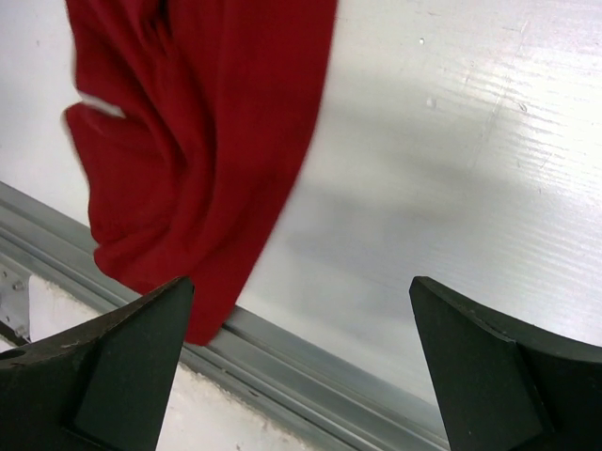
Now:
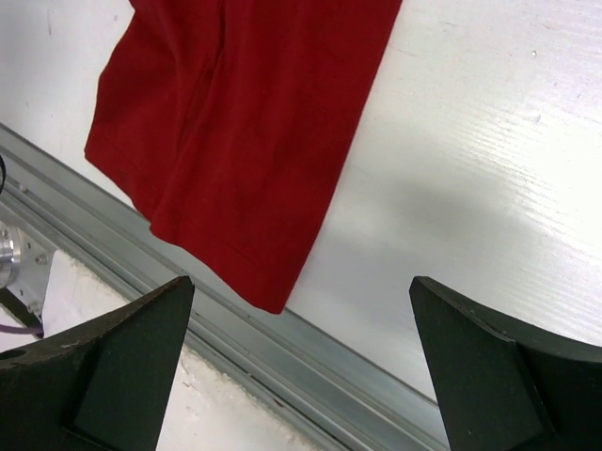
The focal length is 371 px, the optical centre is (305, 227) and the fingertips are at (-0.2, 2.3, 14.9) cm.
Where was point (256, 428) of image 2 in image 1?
[232, 420]
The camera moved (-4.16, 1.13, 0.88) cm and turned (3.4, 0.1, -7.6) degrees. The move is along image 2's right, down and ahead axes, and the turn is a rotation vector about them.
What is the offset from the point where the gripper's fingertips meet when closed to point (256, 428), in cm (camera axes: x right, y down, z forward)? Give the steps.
In image 1: (232, 420)
Lens distortion: small
Without the rotation = (232, 420) rotated by (-3.4, -0.1, 7.6) degrees = (202, 437)
Disparity in x = 202 - 256 = -54 px
Pixels from centre = 202 - 305 = -103 px
Depth = (focal length · move right - pixels from centre · move ahead) / disparity = (371 · (-4.16) - (-103) · 0.88) / (-54) = (-1543.36 - (-90.64)) / (-54) = -1452.72 / (-54) = 26.9 cm
Right of the camera = (x - centre x) · depth / focal length = (256 - 305) · 26.9 / 371 = -3.6 cm
Down from the camera = (y - centre y) · depth / focal length = (428 - 227) · 26.9 / 371 = 14.6 cm
Offset = (right, down, depth) - fingertips = (-3.6, 14.6, 26.9) - (-0.2, 2.3, 14.9) = (-3.4, 12.3, 12.0) cm
Between the fingers? no
